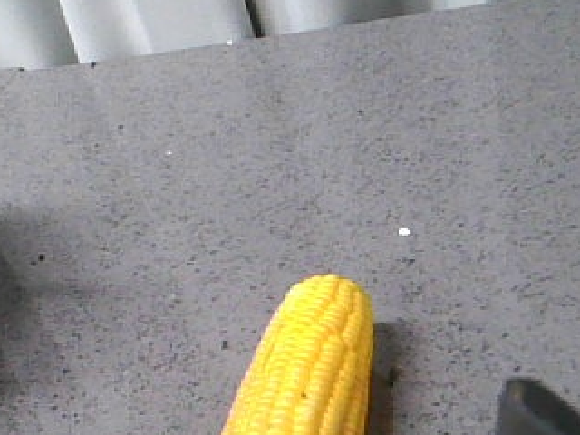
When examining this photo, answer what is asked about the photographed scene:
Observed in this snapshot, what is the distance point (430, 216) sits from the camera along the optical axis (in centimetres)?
45.2

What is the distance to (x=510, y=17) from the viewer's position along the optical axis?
23.74 inches

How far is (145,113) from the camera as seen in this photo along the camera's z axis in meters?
0.613

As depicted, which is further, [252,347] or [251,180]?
[251,180]

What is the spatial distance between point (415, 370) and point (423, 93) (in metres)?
0.227

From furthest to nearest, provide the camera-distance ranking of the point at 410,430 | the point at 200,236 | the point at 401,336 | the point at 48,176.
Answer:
the point at 48,176, the point at 200,236, the point at 401,336, the point at 410,430

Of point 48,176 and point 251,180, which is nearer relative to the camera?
point 251,180

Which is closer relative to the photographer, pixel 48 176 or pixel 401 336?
pixel 401 336

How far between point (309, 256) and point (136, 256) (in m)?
0.099

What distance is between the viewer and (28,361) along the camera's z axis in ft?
1.414

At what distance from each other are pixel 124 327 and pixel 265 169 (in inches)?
5.41

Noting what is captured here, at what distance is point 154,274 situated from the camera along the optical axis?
1.523ft

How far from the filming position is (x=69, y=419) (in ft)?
1.289

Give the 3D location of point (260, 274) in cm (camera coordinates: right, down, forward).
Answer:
(-1.5, 2.9, 44.5)

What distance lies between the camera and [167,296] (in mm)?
448

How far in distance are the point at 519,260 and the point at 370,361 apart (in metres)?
0.103

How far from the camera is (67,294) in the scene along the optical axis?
0.467m

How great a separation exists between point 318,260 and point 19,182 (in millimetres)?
238

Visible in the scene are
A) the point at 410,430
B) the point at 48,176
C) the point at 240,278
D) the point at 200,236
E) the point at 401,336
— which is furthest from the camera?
the point at 48,176

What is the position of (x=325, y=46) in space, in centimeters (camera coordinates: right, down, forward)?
(2.5, -12.2, 63.3)

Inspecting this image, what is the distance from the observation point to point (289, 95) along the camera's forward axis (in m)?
0.588

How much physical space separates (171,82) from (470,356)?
349 mm

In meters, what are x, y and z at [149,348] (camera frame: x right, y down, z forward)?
(-0.067, 0.063, 0.420)
